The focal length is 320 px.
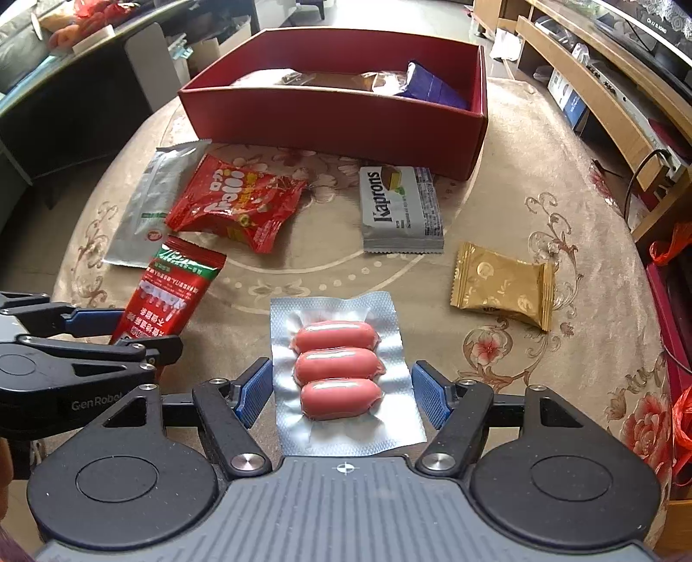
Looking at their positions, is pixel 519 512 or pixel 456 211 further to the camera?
pixel 456 211

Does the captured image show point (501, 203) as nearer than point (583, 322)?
No

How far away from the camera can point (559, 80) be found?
0.552 m

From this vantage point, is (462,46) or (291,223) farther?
(462,46)

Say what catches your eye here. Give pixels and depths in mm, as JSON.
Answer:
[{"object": "table", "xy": [541, 182], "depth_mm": 247}, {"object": "slippery sausage pack", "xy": [342, 368], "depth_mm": 132}]

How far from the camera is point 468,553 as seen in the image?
0.108 feet

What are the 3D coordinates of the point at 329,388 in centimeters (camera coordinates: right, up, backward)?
(-0.6, -3.8, -12.4)

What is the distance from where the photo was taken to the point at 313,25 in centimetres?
117.9

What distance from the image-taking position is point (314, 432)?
0.395ft

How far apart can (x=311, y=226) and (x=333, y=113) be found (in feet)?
0.306

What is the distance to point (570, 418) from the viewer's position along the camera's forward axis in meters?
0.065

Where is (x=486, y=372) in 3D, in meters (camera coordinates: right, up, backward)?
(0.087, -0.049, -0.183)

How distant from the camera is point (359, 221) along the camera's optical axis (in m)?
0.235

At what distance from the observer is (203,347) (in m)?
0.199

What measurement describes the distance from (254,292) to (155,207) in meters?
0.125

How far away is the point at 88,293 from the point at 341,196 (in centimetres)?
24.0

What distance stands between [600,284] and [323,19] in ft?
5.852

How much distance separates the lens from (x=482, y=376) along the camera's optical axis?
18.2 cm
